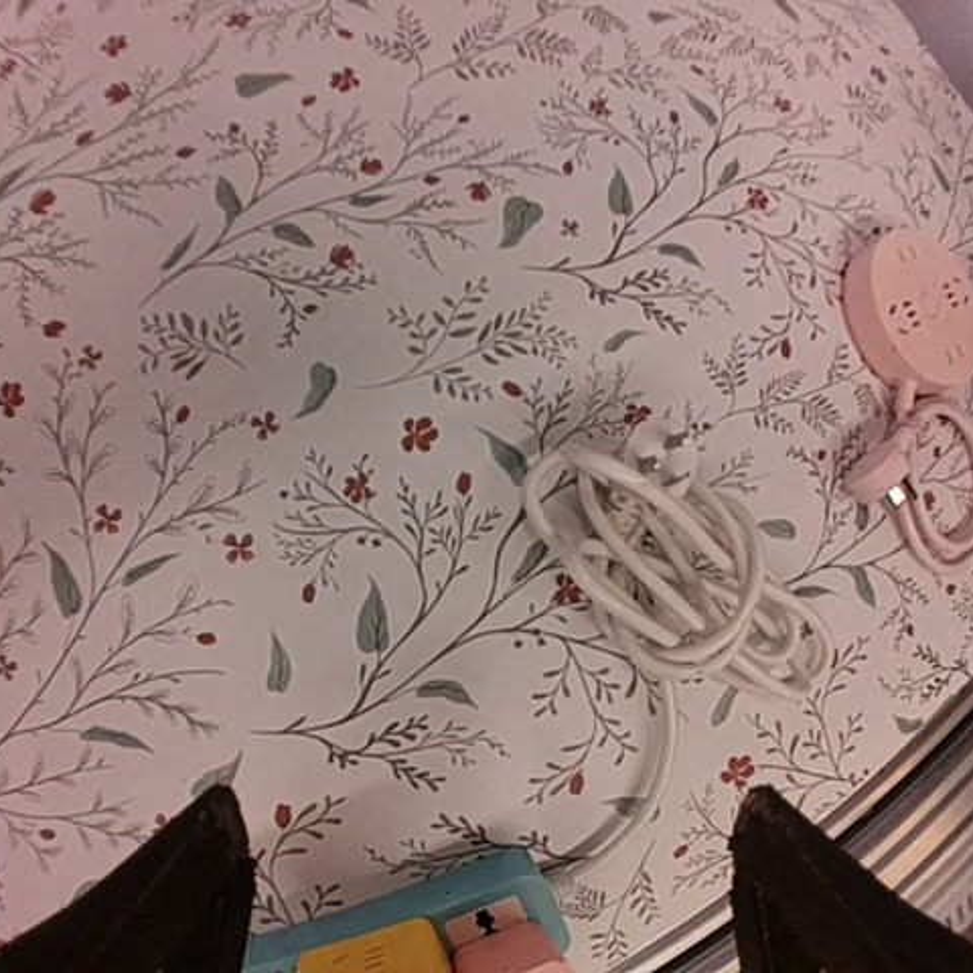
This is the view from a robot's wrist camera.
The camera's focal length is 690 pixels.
- Must the end effector translate rightward to align with the pink block at pixel (524, 947)? Reply YES or NO.
- YES
- Must the end effector translate rightward to align with the yellow cube socket at pixel (406, 947)? Reply YES or NO.
- NO
- In its own camera frame, must the tool tip rise or drop to point straight at the pink block at pixel (524, 947)?
- down
